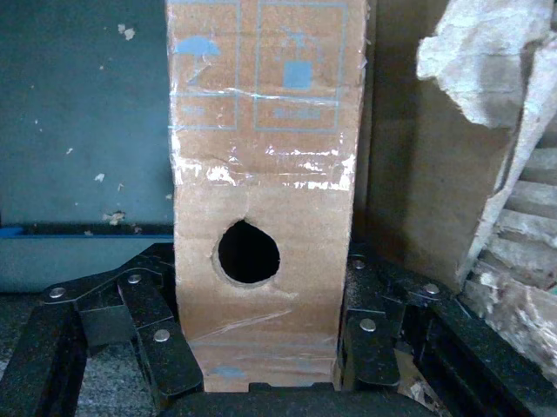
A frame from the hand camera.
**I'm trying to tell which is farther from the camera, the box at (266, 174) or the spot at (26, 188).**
the spot at (26, 188)

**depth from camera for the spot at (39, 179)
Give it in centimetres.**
about 21.8 centimetres

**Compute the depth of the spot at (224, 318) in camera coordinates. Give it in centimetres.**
about 11.0 centimetres

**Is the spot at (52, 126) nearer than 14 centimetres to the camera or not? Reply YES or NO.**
NO

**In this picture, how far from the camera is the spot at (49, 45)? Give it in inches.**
about 8.1 inches

